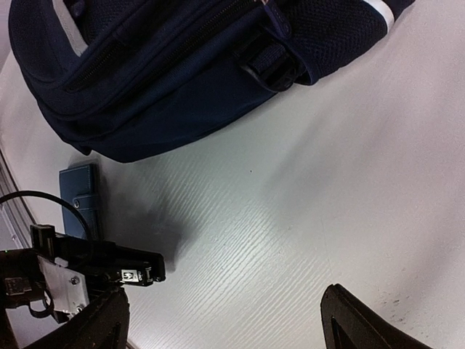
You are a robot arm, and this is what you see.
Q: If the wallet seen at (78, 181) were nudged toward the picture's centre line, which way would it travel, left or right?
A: right
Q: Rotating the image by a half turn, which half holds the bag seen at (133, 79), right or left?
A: right
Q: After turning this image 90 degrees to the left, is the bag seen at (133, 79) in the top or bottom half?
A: bottom
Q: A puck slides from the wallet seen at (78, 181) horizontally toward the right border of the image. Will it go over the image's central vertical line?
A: yes
